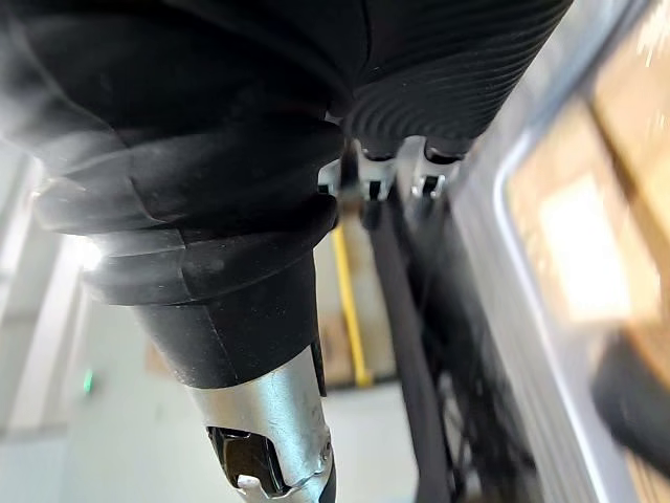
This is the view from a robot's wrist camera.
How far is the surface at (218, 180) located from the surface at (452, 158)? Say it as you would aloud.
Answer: eleven centimetres
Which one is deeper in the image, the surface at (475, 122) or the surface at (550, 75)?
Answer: the surface at (550, 75)
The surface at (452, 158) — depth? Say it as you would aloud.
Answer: thirteen centimetres
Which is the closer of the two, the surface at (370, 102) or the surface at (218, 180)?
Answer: the surface at (218, 180)
